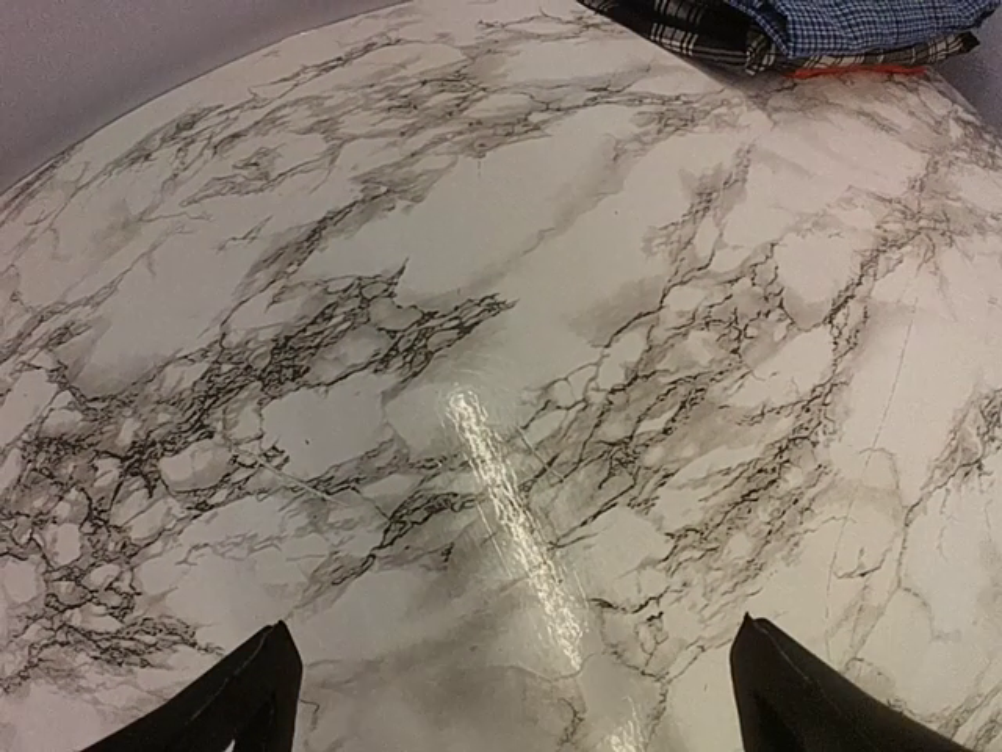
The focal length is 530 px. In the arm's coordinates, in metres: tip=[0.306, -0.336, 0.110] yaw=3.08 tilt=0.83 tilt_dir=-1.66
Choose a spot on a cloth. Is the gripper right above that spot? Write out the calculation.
Cloth: at (805, 27)
Spot straight below the gripper: (510, 631)
Offset right in the image ≈ 0.190 m
Offset up in the image ≈ 0.313 m
Image right, in the arm's axes = (cos(yaw), sin(yaw)) = (cos(3.08), sin(3.08)) = (-0.998, 0.062)
Image up, in the arm's axes = (-sin(yaw), cos(yaw)) = (-0.062, -0.998)
Move = offset right × image right + offset up × image up = 0.190 × (-0.998, 0.062) + 0.313 × (-0.062, -0.998) = (-0.209, -0.301) m
Goal = tip + move = (0.306, -0.336) + (-0.209, -0.301) = (0.097, -0.637) m
Length of the move = √((-0.209)² + (-0.301)²) = 0.366 m
Lined up (within 0.02 m)? 0.366 ≥ 0.02, so no
